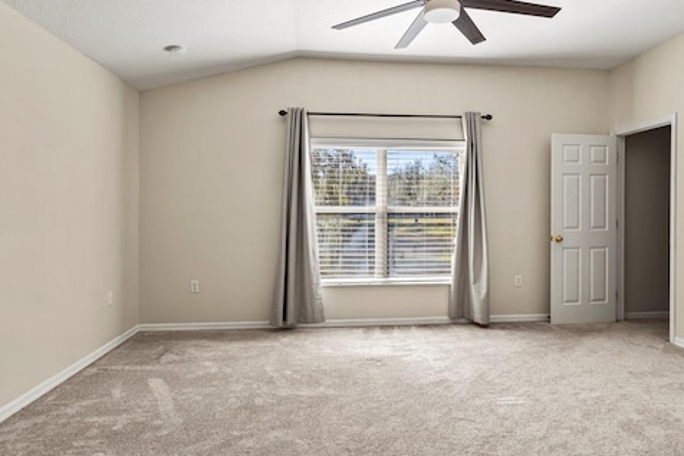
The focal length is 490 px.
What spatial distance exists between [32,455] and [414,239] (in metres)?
3.83

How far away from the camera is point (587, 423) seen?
102 inches

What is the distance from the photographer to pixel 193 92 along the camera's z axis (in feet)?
16.5

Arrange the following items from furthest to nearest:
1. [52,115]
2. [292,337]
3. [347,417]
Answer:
[292,337], [52,115], [347,417]

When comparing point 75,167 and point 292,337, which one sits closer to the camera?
point 75,167

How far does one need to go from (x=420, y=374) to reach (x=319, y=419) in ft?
3.41

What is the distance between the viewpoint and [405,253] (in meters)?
5.27

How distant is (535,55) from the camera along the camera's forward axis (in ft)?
16.0

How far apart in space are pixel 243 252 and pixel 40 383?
221cm

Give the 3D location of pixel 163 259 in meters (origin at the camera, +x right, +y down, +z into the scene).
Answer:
(-1.81, 0.32, 5.02)

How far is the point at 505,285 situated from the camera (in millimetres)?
5240

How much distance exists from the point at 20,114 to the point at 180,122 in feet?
6.69

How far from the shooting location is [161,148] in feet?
16.4

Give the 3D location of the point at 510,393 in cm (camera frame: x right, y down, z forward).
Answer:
(109, 107, 309)

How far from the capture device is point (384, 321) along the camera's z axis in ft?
16.9

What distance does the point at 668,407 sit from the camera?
2.79 meters

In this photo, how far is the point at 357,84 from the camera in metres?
5.13

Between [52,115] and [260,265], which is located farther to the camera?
[260,265]

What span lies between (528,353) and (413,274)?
157cm

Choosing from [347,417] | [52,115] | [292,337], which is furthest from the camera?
[292,337]

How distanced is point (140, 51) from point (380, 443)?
3.48m

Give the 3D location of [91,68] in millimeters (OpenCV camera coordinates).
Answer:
(-2006, -1276, 4029)

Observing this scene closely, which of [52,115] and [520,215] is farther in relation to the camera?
[520,215]
